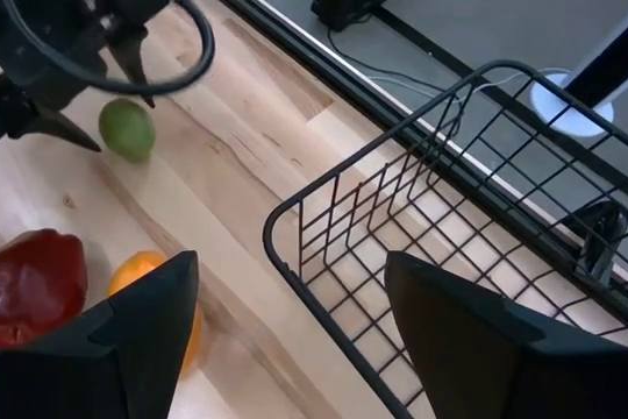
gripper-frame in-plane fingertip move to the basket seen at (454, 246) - 152 mm right / 90 mm down
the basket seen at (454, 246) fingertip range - 265 mm
